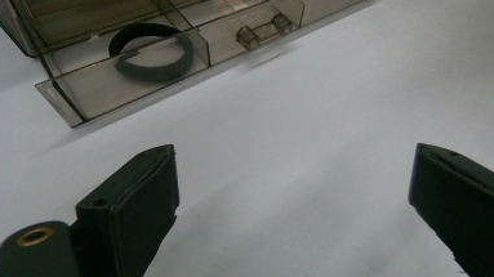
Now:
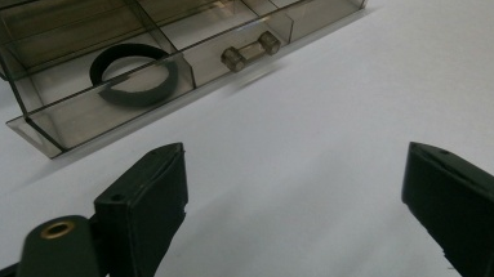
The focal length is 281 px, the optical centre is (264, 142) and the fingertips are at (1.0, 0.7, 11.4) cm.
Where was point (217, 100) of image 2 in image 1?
[230, 78]
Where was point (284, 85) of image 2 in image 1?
[295, 66]
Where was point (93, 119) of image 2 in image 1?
[112, 91]
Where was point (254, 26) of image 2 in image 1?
[268, 6]
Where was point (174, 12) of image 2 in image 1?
out of view
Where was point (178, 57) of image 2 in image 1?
[194, 33]
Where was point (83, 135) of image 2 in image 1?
[102, 107]
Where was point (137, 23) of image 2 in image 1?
[152, 7]
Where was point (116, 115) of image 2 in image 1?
[134, 88]
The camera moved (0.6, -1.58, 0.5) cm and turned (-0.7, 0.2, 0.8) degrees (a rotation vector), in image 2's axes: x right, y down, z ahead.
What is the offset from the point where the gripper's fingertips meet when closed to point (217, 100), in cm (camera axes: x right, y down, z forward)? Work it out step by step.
Match in image 1: (230, 78)
Lens distortion: small
With the camera's turn undone = (230, 78) rotated by (0.7, -0.2, -0.8) degrees = (228, 75)
Shift in y = 75 - 100 = -25 px
Pixels from centre = 75 - 142 = -67 px
Depth = (focal length * move down - pixels from centre * move ahead) / shift = (281 * (-1.58) - (-67) * 0.5) / (-25) = (-443.98 - (-33.5)) / (-25) = -410.48 / (-25) = 16.4 cm
Right of the camera = (x - centre x) * depth / focal length = (217 - 264) * 16.4 / 281 = -2.7 cm
Down from the camera = (y - centre y) * depth / focal length = (100 - 142) * 16.4 / 281 = -2.5 cm
Offset = (right, down, depth) - fingertips = (-2.7, -2.5, 16.4) - (1.0, 0.7, 11.4) = (-3.7, -3.2, 5.0) cm
If I closed now, would that point be between the fingertips? no
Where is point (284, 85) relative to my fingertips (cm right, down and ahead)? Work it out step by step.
Match in image 1: (295, 66)
Lens distortion: small
With the camera's turn undone = (295, 66) rotated by (0.7, -0.2, -0.8) degrees = (293, 62)
Shift in y = 62 - 85 = -23 px
Pixels from centre = 62 - 142 = -80 px
Depth = (focal length * move down - pixels from centre * move ahead) / shift = (281 * (-1.58) - (-80) * 0.5) / (-23) = (-443.98 - (-40)) / (-23) = -403.98 / (-23) = 17.6 cm
Right of the camera = (x - centre x) * depth / focal length = (284 - 264) * 17.6 / 281 = 1.3 cm
Down from the camera = (y - centre y) * depth / focal length = (85 - 142) * 17.6 / 281 = -3.6 cm
Offset = (right, down, depth) - fingertips = (1.3, -3.6, 17.6) - (1.0, 0.7, 11.4) = (0.3, -4.3, 6.2) cm
If I closed now, would that point be between the fingertips? no
